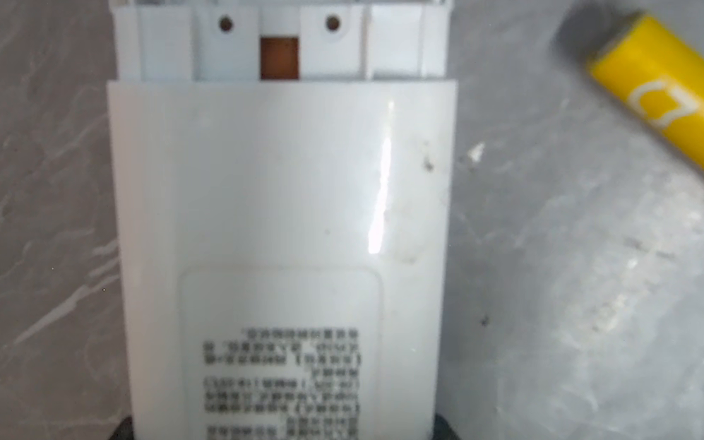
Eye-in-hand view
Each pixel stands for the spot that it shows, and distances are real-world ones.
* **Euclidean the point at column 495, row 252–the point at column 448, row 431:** 3 cm
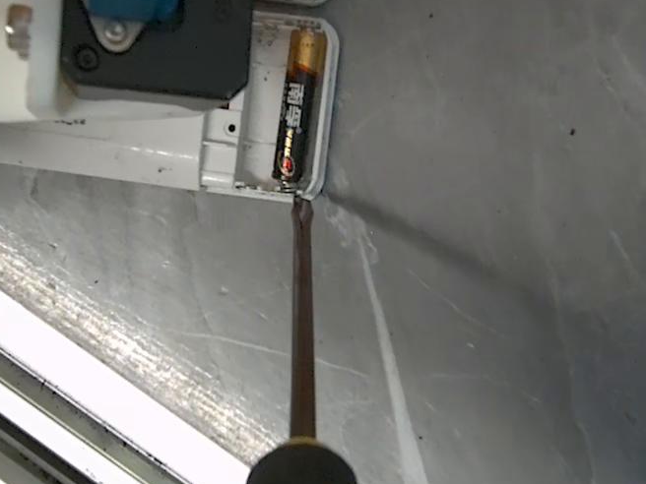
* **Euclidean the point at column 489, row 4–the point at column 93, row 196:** 14 cm
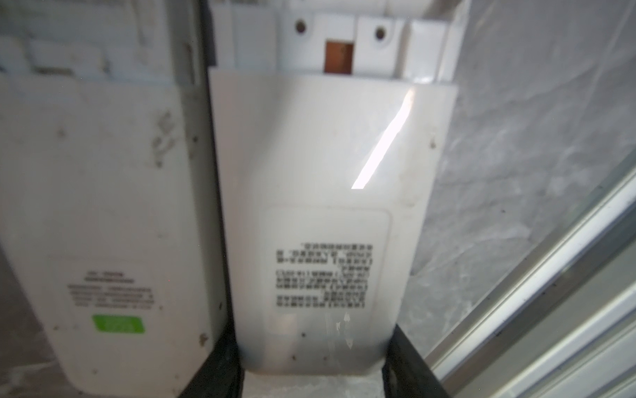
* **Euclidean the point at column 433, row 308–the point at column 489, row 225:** 4 cm
